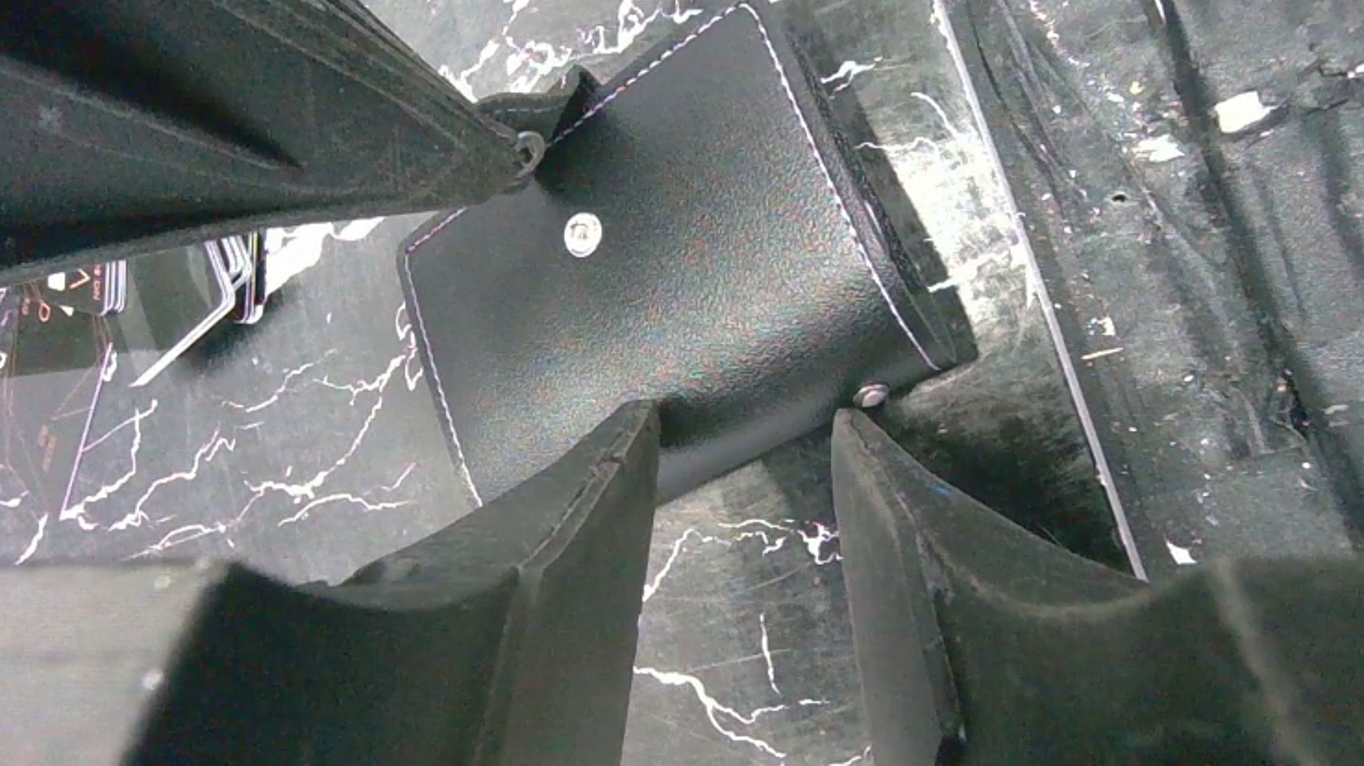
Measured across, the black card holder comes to 7.3 centimeters.
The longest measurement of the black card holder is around 10.5 centimeters.
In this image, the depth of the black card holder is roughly 14.6 centimeters.
